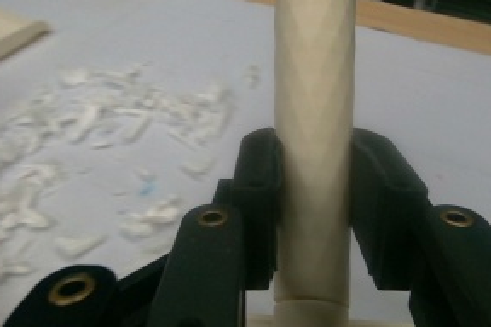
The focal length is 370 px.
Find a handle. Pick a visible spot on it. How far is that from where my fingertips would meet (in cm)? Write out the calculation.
Where the fingertips would meet: pixel (311, 171), depth ≈ 11.2 cm
Handle: pixel (314, 116), depth ≈ 9.1 cm
Forward = object depth − fingertip depth = 9.1 − 11.2 = -2.1 cm
Right of the fingertips ≈ -0.1 cm
Down from the fingertips ≈ -1.5 cm
Distance = √(forward² + right² + down²) = √((-2.1)² + (-0.1)² + (-1.5)²) = 2.6 cm
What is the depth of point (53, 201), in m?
0.26
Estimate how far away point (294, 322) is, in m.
0.09
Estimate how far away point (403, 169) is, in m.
0.08
